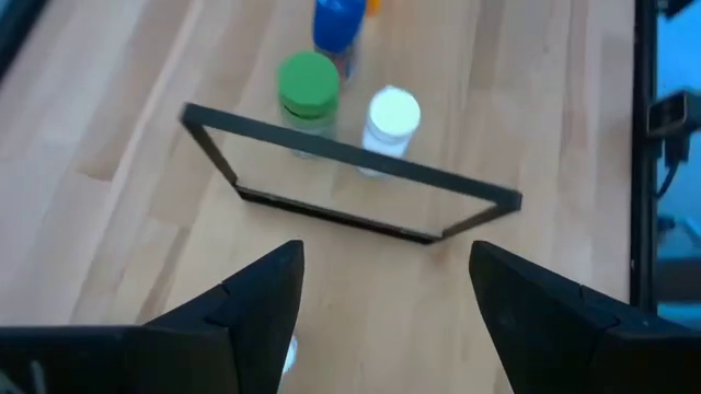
depth of the point at <73, 71>
(in cm) Number only.
38.1
Estimate depth: the point at <196, 94>. (in cm) Number only.
39.1
From where the camera is, is the point at <601, 305> the more distant one compared to the point at <617, 27>?
nope
I'd like to know the distance between the point at <601, 305> and the point at <196, 94>. (in cm) Number only.
41.5
Need depth of the point at <323, 217> from the camera. (in cm) Number only.
36.5
Could you estimate how far the point at <138, 273> is from the camera? (in cm) Number only.
33.8
Camera-to-point at <195, 178> range? (in cm) Number only.
36.7
how far away is the point at <195, 178> from the point at <617, 27>
(in cm) Number only.
58.6
